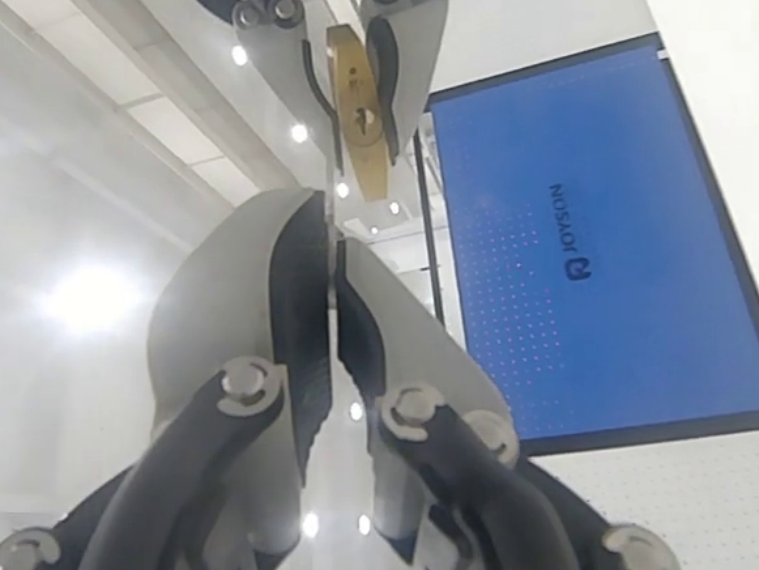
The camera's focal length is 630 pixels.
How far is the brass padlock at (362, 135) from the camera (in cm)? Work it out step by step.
Real span ≈ 4.9 cm
Endpoints: (341, 25), (376, 202)
Span in pixels = √((376 - 341)² + (202 - 25)²) = 180 px
Depth = focal length · real span / span in pixels = 630 · 4.9 / 180 = 17.1 cm
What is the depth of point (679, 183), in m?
2.204
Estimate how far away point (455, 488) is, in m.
0.080
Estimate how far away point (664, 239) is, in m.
2.146
